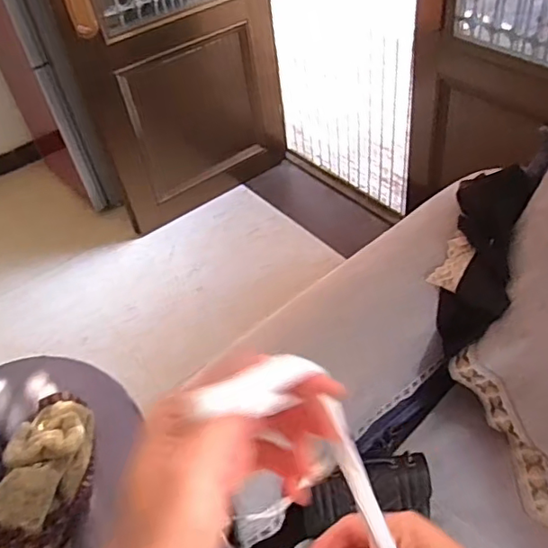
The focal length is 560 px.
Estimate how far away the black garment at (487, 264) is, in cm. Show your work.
Endpoints: (501, 169), (459, 351)
Real span ≈ 33.2 cm
Apparent span = √((501 − 459)² + (351 − 169)²) = 187 px
Distance from the camera = focal length × real span / apparent span = 560 × 33.2 / 187 = 99.4 cm
